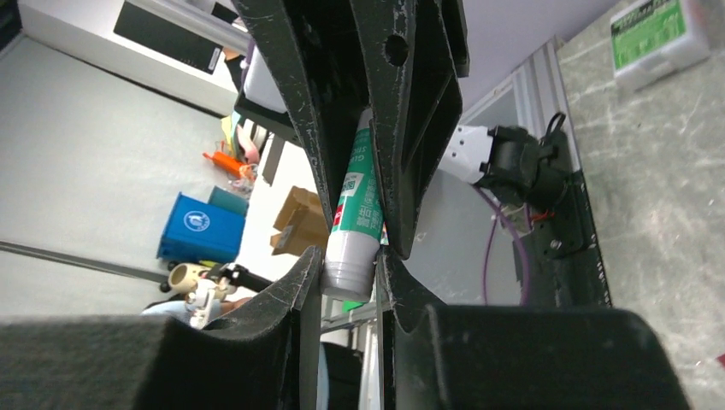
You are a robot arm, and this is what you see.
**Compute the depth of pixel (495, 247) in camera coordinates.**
The depth of pixel (495, 247) is 0.6 meters.

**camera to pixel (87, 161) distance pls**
From where the picture was taken, pixel (87, 161) is about 2.6 meters away.

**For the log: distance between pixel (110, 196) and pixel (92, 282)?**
From pixel (110, 196) to pixel (92, 282) it is 0.6 meters.

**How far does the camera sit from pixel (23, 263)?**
In camera coordinates, pixel (23, 263) has a depth of 2.2 meters.

